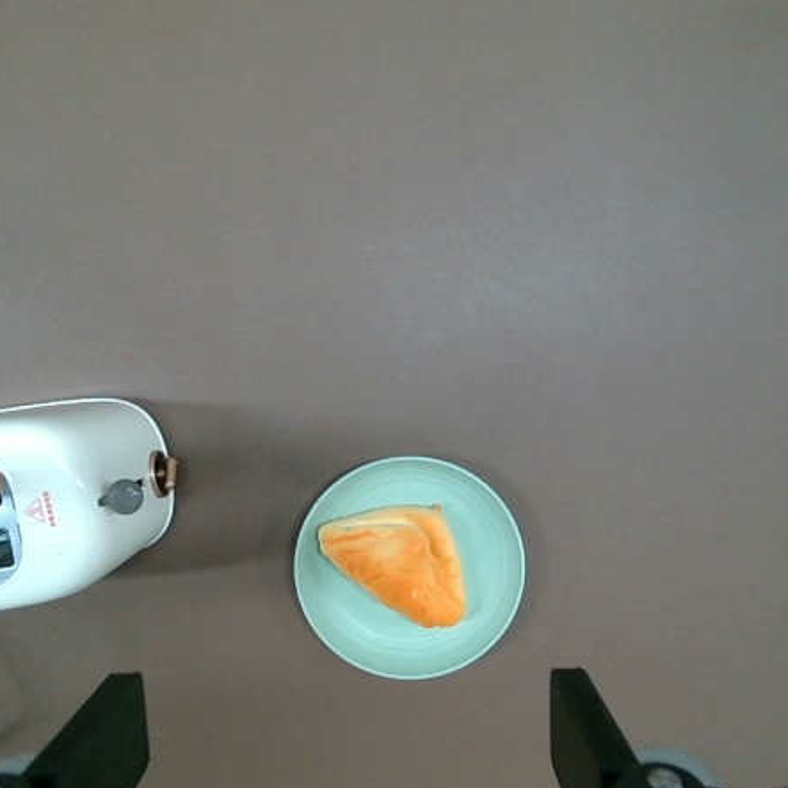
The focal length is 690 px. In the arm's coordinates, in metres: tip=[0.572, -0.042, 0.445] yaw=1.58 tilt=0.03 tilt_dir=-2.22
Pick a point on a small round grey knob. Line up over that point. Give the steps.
Small round grey knob: at (125, 500)
Where the gripper would land: (399, 431)
Error right in the picture ≈ -0.182 m
Error up in the picture ≈ -0.025 m
Picture right, in the arm's axes = (cos(yaw), sin(yaw)) = (cos(1.58), sin(1.58)) = (-0.009, 1.000)
Picture up, in the arm's axes = (-sin(yaw), cos(yaw)) = (-1.000, -0.009)
Move = error right × picture right + error up × picture up = -0.182 × (-0.009, 1.000) + (-0.025) × (-1.000, -0.009) = (0.027, -0.182) m
New position = tip + move = (0.572, -0.042) + (0.027, -0.182) = (0.599, -0.224) m
Length of the move = √(0.027² + (-0.182)²) = 0.184 m
Lined up before moving (within 0.02 m)? 0.184 ≥ 0.02, so no
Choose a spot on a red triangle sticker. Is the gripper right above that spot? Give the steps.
Red triangle sticker: at (38, 511)
Where the gripper would land: (399, 431)
Error right in the picture ≈ -0.234 m
Error up in the picture ≈ -0.028 m
Picture right, in the arm's axes = (cos(yaw), sin(yaw)) = (cos(1.58), sin(1.58)) = (-0.009, 1.000)
Picture up, in the arm's axes = (-sin(yaw), cos(yaw)) = (-1.000, -0.009)
Move = error right × picture right + error up × picture up = -0.234 × (-0.009, 1.000) + (-0.028) × (-1.000, -0.009) = (0.030, -0.234) m
New position = tip + move = (0.572, -0.042) + (0.030, -0.234) = (0.602, -0.276) m
Length of the move = √(0.030² + (-0.234)²) = 0.236 m
Lined up (within 0.02 m)? 0.236 ≥ 0.02, so no
